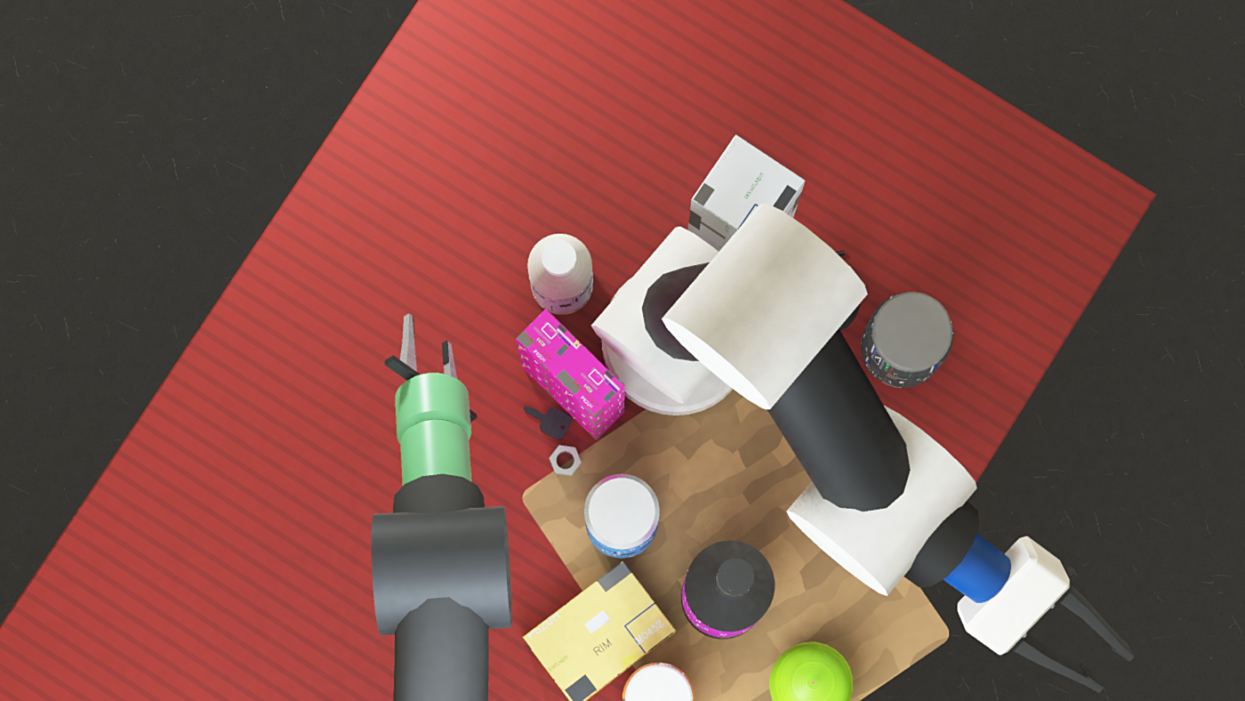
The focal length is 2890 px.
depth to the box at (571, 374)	2.47 m
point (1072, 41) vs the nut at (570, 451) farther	Point (1072, 41)
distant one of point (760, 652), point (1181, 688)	Point (1181, 688)
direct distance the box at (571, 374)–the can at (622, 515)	0.14 m
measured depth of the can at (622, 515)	2.52 m
